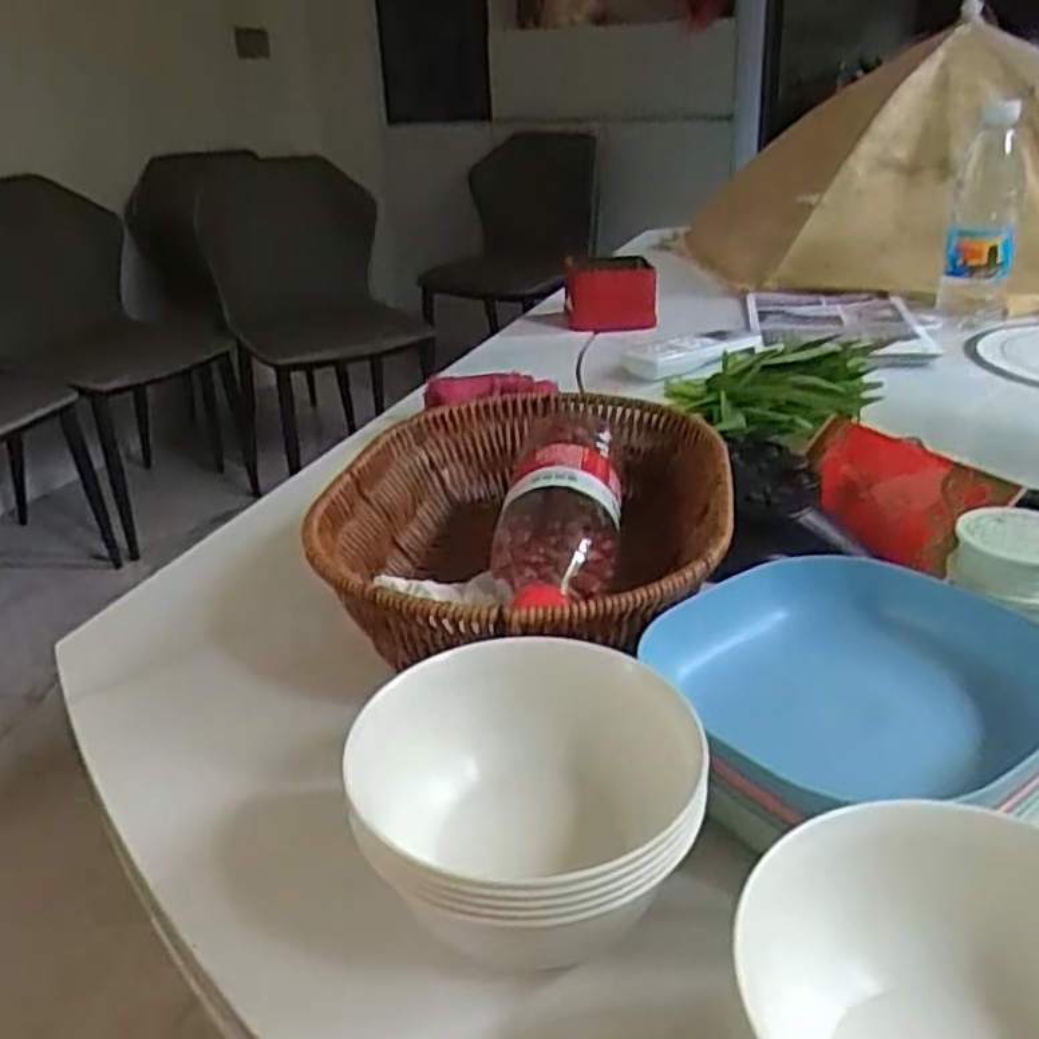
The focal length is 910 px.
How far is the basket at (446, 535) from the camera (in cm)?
47.5
